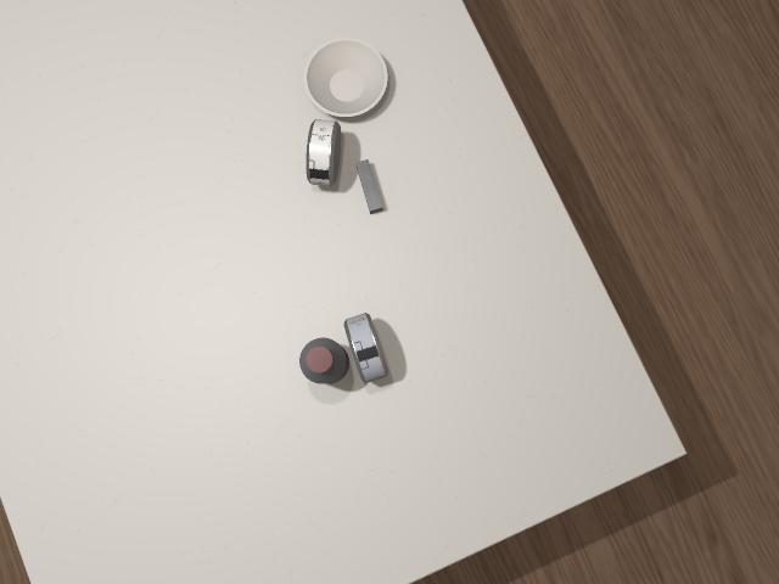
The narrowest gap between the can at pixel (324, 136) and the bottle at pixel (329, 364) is 0.203 metres.
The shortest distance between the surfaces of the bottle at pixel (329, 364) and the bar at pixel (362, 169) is 0.182 metres.
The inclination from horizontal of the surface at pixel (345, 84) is 0 deg.
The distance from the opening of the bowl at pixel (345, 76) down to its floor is 0.027 metres.
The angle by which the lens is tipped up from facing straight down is 8 deg.
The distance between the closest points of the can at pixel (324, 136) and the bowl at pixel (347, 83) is 0.016 metres.
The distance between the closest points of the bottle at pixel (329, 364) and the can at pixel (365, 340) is 0.009 metres.
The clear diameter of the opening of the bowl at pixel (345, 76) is 0.106 metres.
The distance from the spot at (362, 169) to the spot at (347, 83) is 0.134 metres.
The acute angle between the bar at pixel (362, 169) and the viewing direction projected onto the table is 16 deg.
